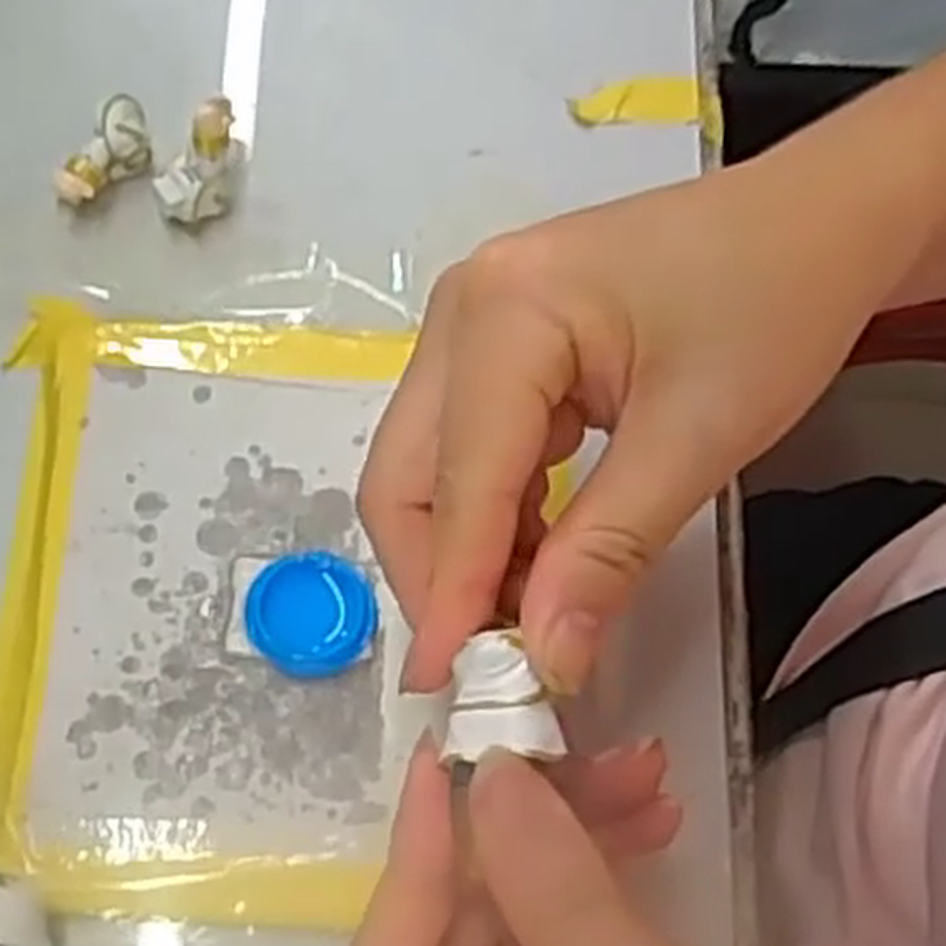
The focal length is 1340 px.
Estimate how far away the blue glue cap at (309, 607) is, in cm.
31.0
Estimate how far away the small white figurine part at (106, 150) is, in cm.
35.2
